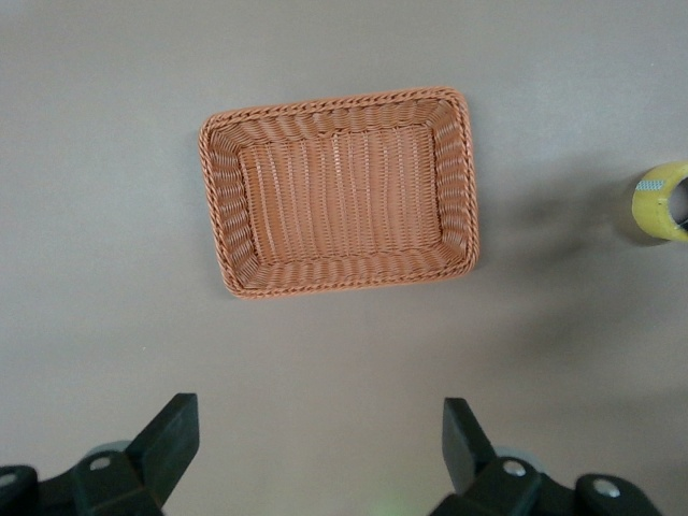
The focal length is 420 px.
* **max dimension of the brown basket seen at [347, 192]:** 34.4 centimetres
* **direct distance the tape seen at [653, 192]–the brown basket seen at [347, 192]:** 41.6 centimetres
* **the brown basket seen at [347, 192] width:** 24.4 centimetres
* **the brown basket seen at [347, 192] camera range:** 59.5 centimetres
